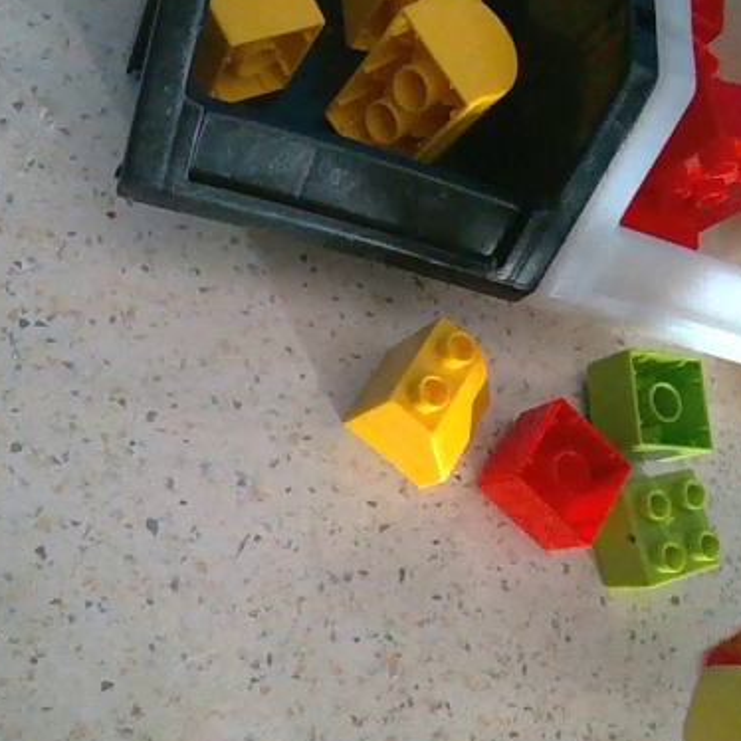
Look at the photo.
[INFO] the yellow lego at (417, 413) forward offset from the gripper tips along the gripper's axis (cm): 11.3
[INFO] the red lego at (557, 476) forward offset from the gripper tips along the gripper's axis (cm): 12.4
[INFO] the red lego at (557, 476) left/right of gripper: right
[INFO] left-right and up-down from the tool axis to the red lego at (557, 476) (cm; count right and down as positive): 7.3, 4.2
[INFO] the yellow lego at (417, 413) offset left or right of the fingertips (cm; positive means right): 2.9
